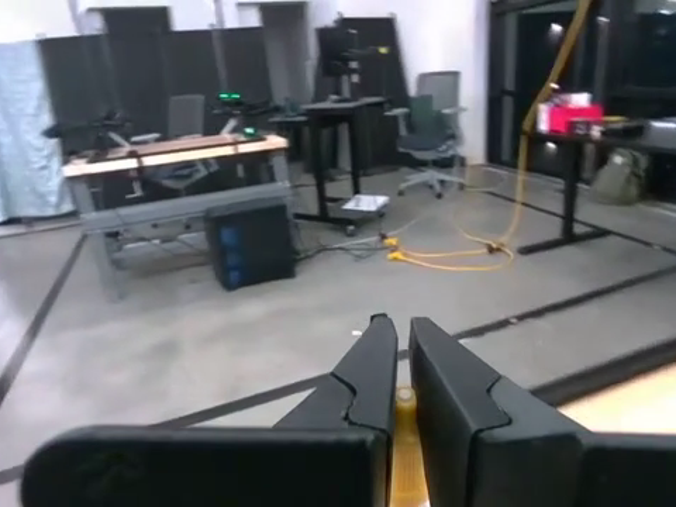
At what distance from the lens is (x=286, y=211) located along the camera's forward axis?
9.113 feet

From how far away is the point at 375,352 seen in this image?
8.3 centimetres

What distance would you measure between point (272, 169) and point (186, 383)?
1.51m

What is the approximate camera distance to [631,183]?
138.47 inches

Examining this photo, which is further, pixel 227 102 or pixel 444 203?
pixel 444 203

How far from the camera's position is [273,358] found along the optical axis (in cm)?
208.1

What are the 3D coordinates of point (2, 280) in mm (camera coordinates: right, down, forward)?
(-2355, 193, 3252)

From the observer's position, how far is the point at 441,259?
2926 mm

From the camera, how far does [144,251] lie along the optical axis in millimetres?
2959

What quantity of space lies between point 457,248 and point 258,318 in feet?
4.67

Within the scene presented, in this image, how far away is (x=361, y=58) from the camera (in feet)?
11.19

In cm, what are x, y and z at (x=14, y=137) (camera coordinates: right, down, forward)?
(-301.1, -108.3, 433.0)

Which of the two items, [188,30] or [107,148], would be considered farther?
[188,30]

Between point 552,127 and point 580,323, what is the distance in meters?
1.11

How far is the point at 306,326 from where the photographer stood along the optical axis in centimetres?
231.9

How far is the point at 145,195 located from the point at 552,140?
7.672ft

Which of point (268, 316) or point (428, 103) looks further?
point (428, 103)
